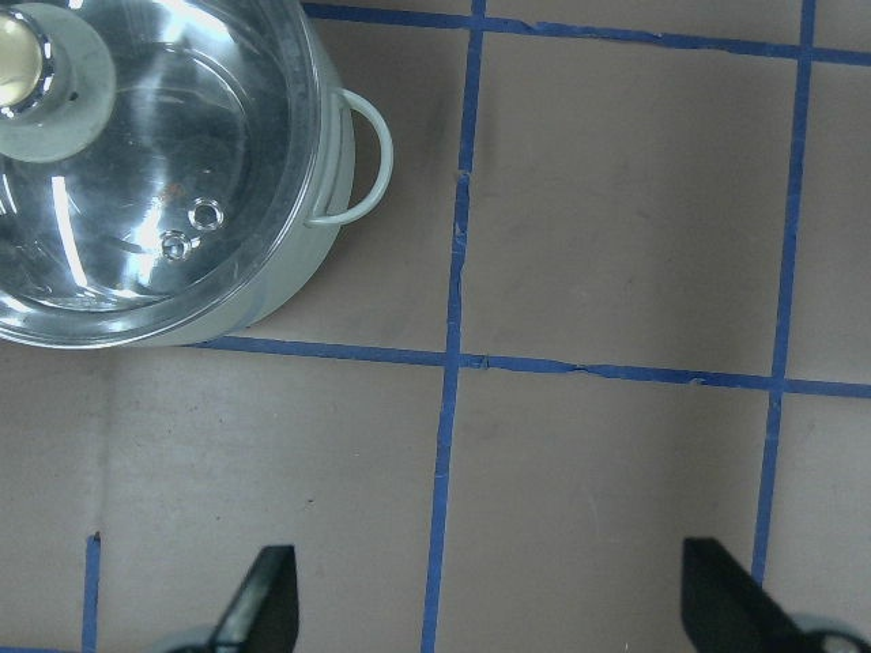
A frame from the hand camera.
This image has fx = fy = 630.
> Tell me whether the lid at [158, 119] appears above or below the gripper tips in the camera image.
above
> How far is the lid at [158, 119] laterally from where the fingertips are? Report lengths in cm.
left 17.0
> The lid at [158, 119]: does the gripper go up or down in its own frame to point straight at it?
up
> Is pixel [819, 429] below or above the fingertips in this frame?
above
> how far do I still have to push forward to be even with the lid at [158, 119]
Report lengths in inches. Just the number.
8.2
